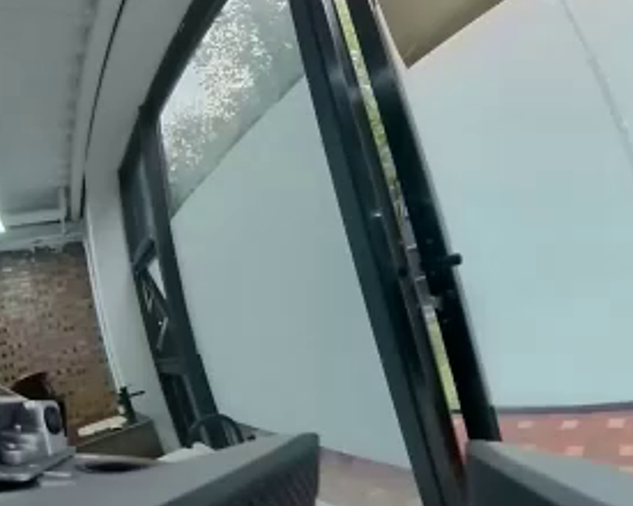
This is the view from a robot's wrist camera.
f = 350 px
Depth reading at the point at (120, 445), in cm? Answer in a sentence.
The camera is separated from the point at (120, 445) by 158.9 centimetres.

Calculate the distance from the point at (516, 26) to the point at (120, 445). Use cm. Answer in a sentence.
The direct distance between the point at (516, 26) and the point at (120, 445) works out to 225.8 centimetres.

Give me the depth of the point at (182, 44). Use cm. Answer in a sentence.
The point at (182, 44) is at a depth of 165.3 centimetres.

